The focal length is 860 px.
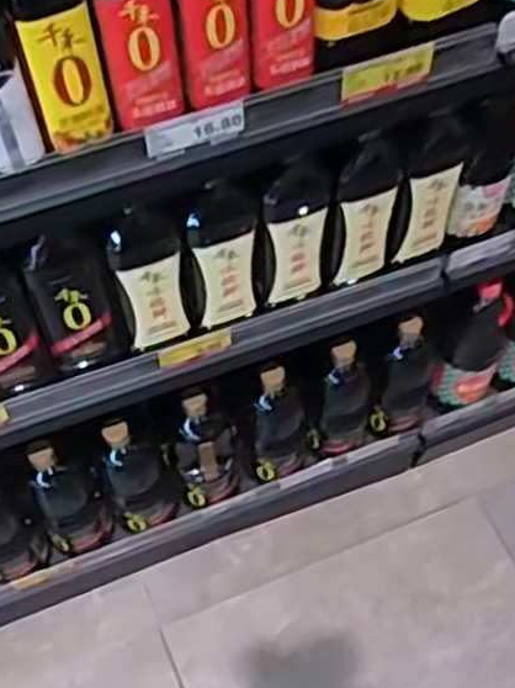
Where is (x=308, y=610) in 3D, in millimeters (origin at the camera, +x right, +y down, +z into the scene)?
(82, 428, 1332)

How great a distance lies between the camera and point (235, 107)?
80.4cm

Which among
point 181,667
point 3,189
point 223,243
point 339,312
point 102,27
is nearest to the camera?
point 102,27

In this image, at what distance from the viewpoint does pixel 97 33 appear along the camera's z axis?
28.30 inches

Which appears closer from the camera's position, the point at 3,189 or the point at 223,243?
the point at 3,189

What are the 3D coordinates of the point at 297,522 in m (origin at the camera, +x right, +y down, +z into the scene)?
(0.068, 0.301, 1.425)

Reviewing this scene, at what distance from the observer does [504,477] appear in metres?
1.442

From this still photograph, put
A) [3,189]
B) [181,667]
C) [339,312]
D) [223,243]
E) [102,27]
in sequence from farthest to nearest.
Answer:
[181,667]
[339,312]
[223,243]
[3,189]
[102,27]

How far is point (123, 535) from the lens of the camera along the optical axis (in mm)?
1263

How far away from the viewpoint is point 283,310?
1089 millimetres

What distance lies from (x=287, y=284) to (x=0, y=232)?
1.086 ft

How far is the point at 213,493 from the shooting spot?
128.0cm

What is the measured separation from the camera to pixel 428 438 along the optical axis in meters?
1.365

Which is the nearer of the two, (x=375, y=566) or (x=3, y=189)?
(x=3, y=189)

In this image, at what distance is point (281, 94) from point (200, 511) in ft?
2.231

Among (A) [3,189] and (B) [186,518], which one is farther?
(B) [186,518]

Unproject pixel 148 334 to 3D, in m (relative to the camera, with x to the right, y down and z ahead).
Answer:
(-0.121, -0.006, 0.990)

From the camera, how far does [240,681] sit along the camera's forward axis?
1.274 meters

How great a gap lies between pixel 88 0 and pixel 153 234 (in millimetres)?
252

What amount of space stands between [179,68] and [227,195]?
0.168 metres

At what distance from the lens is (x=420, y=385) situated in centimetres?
128.8

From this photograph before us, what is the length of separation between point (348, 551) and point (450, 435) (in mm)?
253
